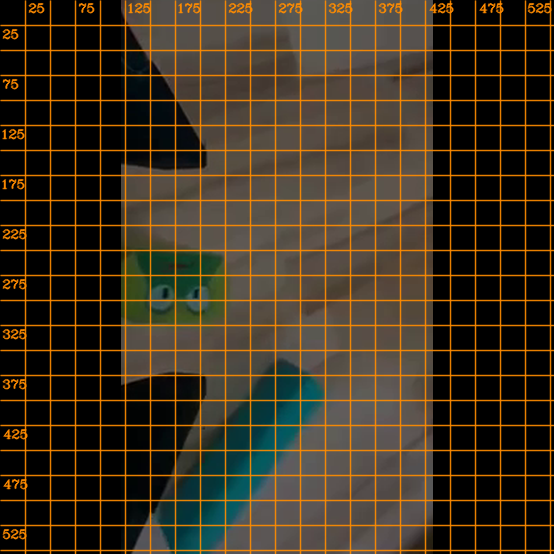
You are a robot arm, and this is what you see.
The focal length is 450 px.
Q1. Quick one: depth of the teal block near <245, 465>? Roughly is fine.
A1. approximately 168mm

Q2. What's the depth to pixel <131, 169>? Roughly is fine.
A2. approximately 157mm

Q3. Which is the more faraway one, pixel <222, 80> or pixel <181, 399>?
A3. pixel <222, 80>

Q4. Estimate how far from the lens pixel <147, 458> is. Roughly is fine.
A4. approximately 77mm

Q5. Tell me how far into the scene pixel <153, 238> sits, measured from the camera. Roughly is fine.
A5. approximately 164mm

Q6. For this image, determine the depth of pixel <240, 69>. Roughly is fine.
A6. approximately 170mm

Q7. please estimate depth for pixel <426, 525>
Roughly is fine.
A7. approximately 254mm

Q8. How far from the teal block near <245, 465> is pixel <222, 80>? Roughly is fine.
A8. approximately 142mm

